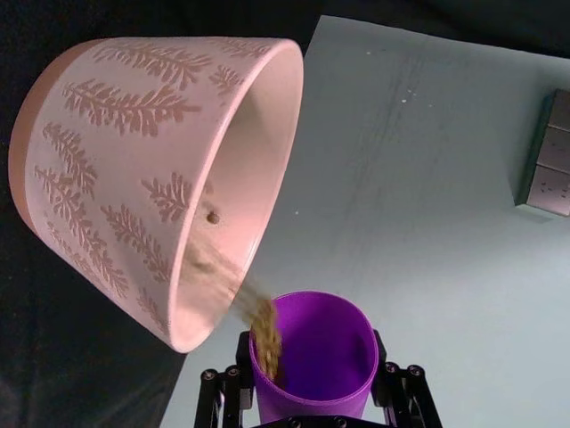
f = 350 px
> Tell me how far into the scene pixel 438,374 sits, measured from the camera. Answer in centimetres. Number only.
69.5
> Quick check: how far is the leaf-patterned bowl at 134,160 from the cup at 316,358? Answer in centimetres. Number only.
12.1
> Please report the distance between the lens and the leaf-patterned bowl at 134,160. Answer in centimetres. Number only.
9.9
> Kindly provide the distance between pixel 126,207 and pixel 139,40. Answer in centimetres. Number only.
6.7
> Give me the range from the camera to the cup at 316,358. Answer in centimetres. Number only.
16.5
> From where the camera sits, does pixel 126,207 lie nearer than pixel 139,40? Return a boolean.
True
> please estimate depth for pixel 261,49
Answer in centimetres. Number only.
11.1
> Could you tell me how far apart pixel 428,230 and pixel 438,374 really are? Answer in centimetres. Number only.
28.8
